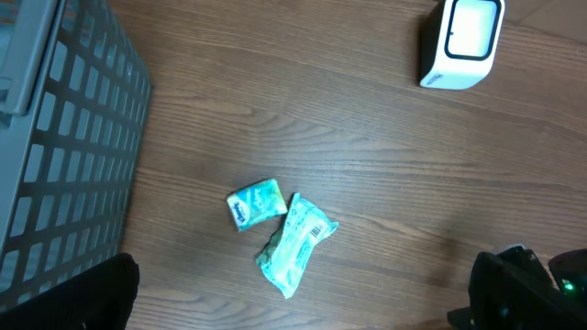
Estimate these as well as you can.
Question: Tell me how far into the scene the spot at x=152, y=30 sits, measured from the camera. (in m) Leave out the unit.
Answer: 0.444

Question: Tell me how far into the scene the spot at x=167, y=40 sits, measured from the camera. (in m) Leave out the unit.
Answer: 0.445

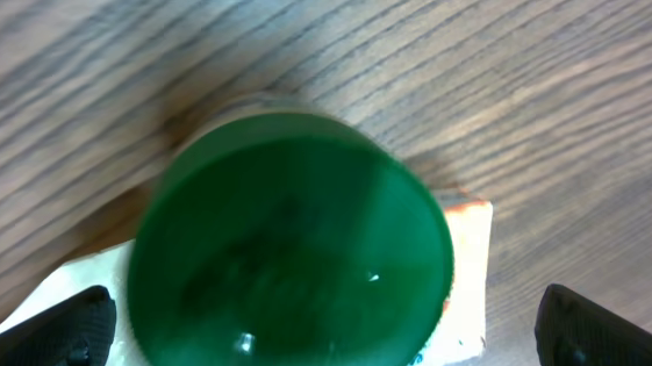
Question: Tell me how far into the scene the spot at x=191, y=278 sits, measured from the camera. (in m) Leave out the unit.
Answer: 0.067

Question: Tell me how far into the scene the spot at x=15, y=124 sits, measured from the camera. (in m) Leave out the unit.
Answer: 0.126

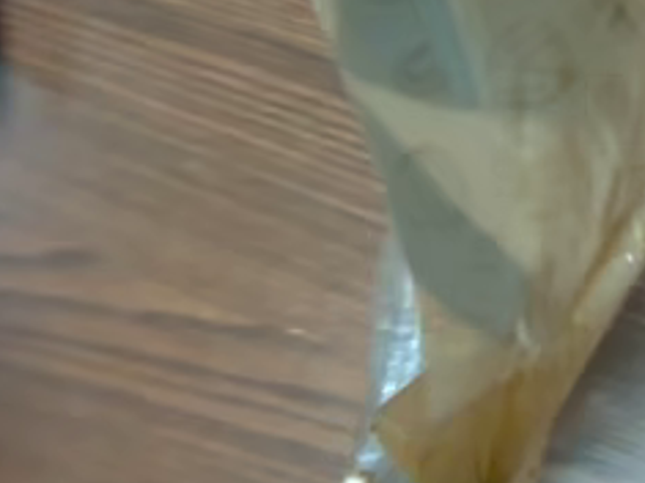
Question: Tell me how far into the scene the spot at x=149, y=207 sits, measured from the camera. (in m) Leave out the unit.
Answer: 0.298

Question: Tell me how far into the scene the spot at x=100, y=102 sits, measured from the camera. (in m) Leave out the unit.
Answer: 0.293

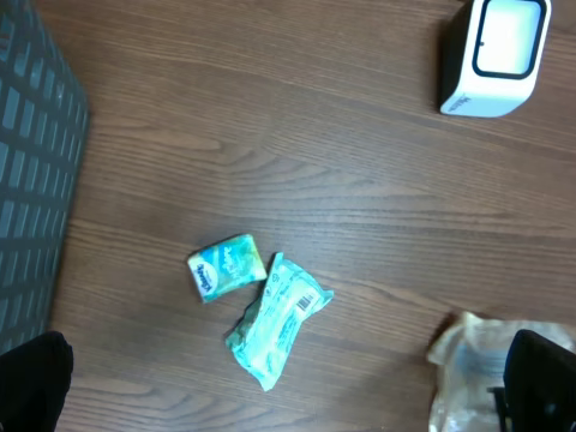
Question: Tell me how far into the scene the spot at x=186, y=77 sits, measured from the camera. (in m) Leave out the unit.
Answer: 0.450

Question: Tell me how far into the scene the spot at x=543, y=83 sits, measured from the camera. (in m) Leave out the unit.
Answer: 0.509

